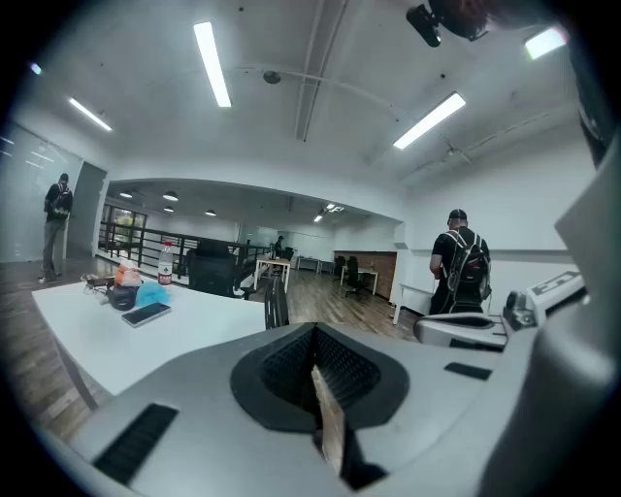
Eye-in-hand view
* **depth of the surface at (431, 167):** 2.41 meters
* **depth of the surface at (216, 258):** 1.45 meters
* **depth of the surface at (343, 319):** 2.38 meters
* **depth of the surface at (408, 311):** 3.05 meters
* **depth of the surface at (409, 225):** 3.26 meters
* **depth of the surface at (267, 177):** 2.75 meters
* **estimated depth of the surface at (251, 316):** 0.55 meters
